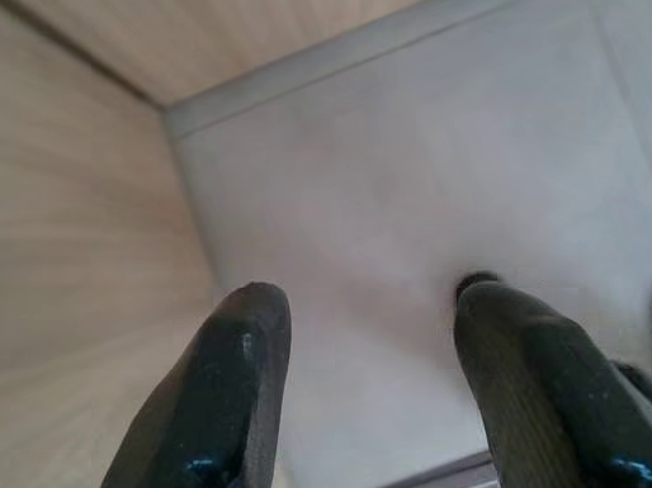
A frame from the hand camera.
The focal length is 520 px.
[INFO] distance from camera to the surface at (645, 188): 0.642m
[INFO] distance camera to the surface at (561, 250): 0.646m
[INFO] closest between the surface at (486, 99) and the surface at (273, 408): the surface at (273, 408)
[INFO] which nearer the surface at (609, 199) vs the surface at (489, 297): the surface at (489, 297)
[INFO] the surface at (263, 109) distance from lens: 0.682m
